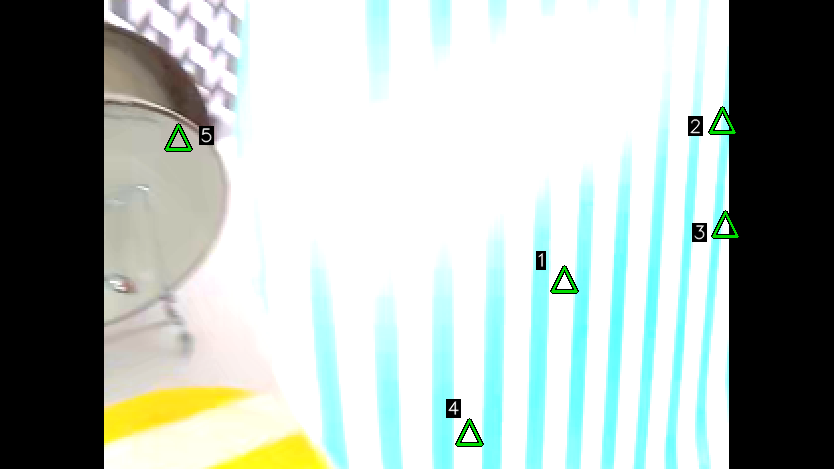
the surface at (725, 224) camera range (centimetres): 25
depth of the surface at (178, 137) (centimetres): 39
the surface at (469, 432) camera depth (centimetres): 19
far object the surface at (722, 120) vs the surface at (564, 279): surface at (722, 120)
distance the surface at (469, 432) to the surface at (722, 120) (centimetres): 16
